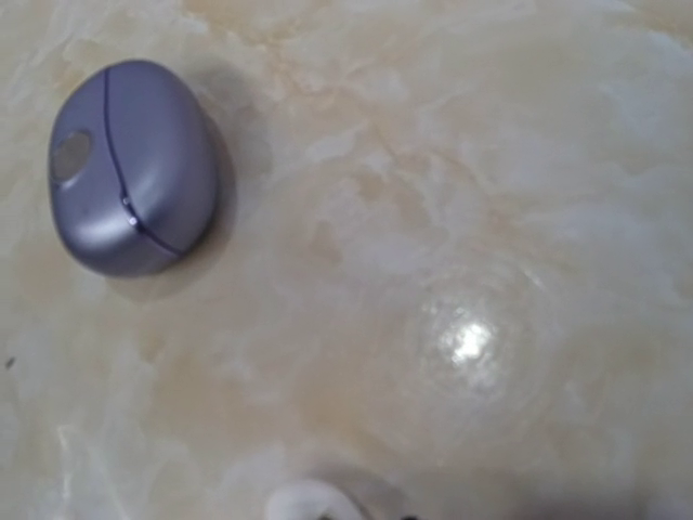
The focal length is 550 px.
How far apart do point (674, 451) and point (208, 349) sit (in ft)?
0.349

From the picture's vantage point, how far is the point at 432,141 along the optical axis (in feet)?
0.440

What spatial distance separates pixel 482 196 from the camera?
0.125 m

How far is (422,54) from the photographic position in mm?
144

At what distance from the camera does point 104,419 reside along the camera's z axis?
13.6cm

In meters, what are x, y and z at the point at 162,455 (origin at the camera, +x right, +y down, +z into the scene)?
(-0.044, 0.048, 0.128)

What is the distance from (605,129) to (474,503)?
0.292ft

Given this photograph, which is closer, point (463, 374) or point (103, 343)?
point (463, 374)

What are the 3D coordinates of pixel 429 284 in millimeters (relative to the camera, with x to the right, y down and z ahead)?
(20, 5, 122)

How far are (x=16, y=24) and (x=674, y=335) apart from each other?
279mm

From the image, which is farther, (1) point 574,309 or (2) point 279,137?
(2) point 279,137

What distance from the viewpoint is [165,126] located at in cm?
13.1

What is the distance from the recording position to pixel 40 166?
0.588 ft

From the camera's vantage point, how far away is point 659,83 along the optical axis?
0.396 ft

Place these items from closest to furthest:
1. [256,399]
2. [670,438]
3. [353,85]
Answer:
[670,438] < [256,399] < [353,85]

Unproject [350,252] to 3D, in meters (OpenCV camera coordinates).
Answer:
(0.002, -0.002, 0.131)

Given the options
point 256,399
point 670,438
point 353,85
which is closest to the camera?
point 670,438

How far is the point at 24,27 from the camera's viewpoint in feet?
0.718

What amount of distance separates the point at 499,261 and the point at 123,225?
0.086 meters

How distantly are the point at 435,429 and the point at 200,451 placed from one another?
0.183 feet

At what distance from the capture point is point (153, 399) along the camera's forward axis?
0.134 m

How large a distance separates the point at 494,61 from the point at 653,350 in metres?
0.082

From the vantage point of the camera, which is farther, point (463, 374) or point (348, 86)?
point (348, 86)
